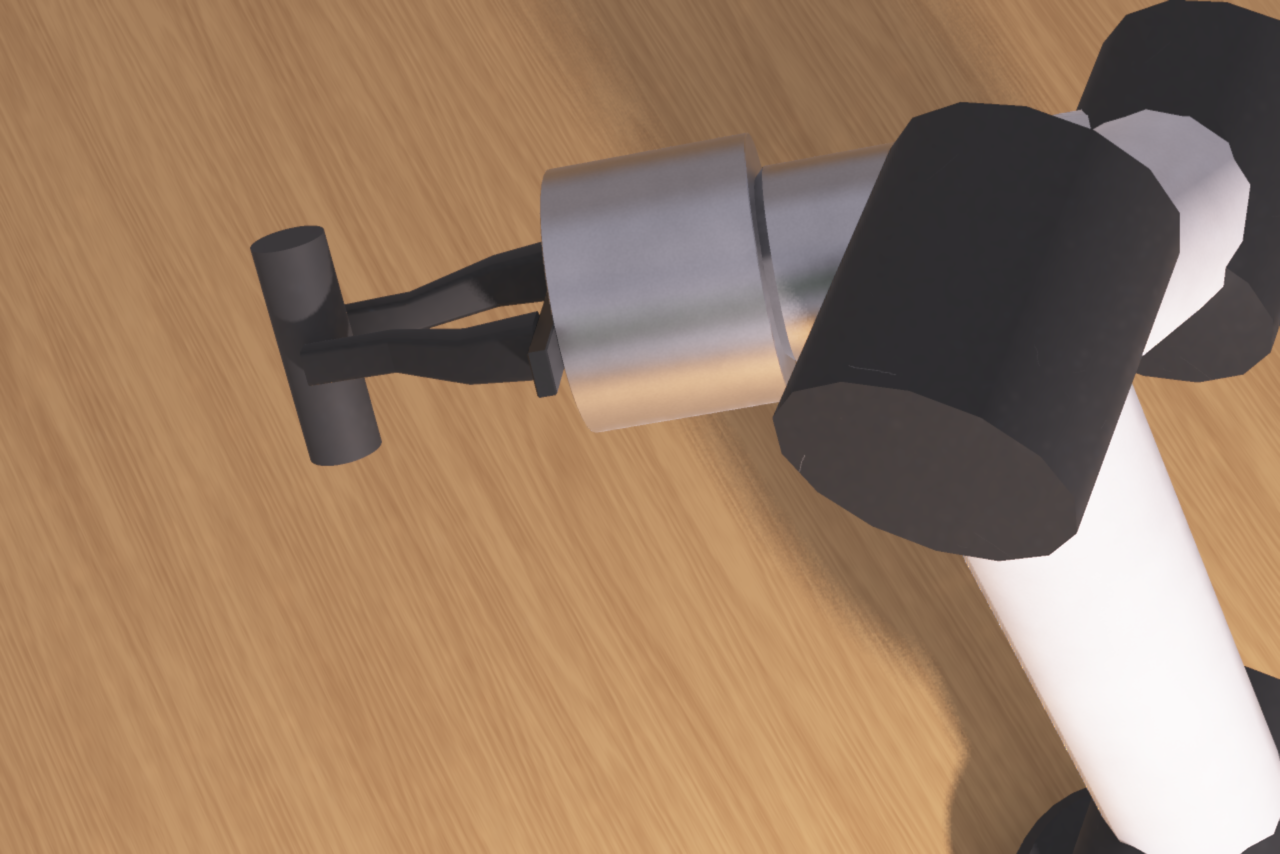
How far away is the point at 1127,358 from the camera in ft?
1.926

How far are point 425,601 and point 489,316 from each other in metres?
0.134

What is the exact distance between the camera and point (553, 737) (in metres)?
0.972

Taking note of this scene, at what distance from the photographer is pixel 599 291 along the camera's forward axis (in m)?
0.718

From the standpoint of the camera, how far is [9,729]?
0.970 metres

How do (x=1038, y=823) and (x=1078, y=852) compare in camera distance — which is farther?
(x=1038, y=823)

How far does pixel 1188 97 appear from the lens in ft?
2.307

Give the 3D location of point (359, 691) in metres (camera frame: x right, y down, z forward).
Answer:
(-0.112, 0.105, 0.979)

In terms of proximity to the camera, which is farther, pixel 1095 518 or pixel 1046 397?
pixel 1095 518

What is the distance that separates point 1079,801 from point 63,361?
0.459 m

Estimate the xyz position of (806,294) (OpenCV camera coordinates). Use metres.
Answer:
(0.049, -0.039, 0.722)

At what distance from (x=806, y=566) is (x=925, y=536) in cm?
39.0

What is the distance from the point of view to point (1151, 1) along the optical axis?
113.6 centimetres

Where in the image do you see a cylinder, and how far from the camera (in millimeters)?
[308, 320], 758 millimeters

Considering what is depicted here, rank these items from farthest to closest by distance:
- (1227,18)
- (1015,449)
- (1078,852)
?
(1078,852), (1227,18), (1015,449)

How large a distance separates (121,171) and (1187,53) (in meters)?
0.538

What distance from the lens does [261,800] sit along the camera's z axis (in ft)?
3.146

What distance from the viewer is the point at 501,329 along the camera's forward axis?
2.379 ft
